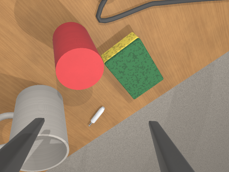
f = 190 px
Looking at this photo, what's the depth of the plug at pixel x=97, y=115? (Unit: m)
0.376 meters, roughly.
Where along the depth axis is pixel x=81, y=168, counting from the camera? (Unit: m)
That's 1.658 meters.
How far off is the cylinder at pixel x=76, y=57 from whoever took this picture? (Unit: m)
Depth: 0.202 meters.
